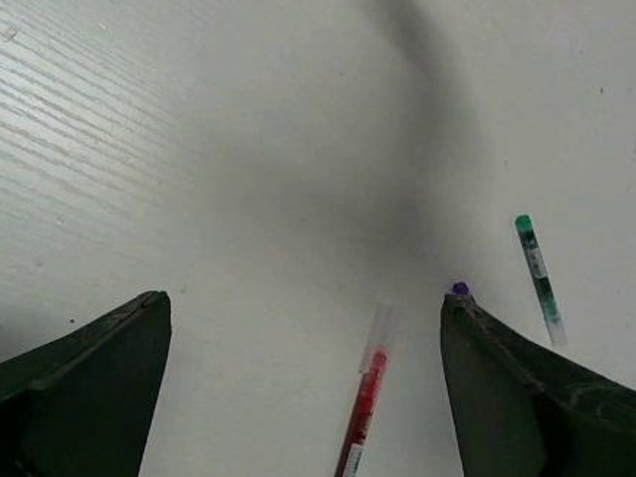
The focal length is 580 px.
To center the gripper on the red pen @ (x=381, y=342), go left or right? Right
I need to center on the green pen @ (x=524, y=222). Shift left or right? Right
How far is the red pen @ (x=381, y=342) beyond where the jaws currently end, along the gripper axis? Measure in cm. A rough figure will do. Don't use digits. Nine centimetres
